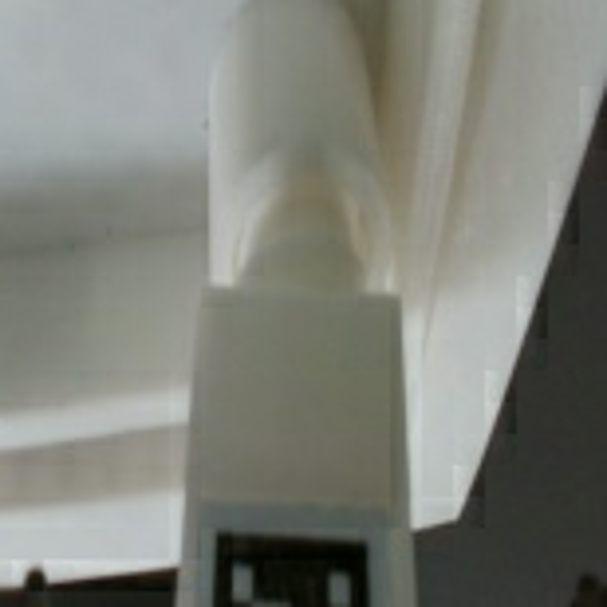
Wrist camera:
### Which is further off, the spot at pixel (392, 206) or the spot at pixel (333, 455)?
The spot at pixel (392, 206).

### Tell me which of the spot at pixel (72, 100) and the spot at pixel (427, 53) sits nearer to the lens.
The spot at pixel (427, 53).

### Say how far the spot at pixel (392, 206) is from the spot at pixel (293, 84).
Roughly 28 millimeters.

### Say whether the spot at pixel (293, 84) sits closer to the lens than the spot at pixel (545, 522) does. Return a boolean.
True

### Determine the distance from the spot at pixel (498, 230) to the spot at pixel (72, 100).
Roughly 85 millimeters.

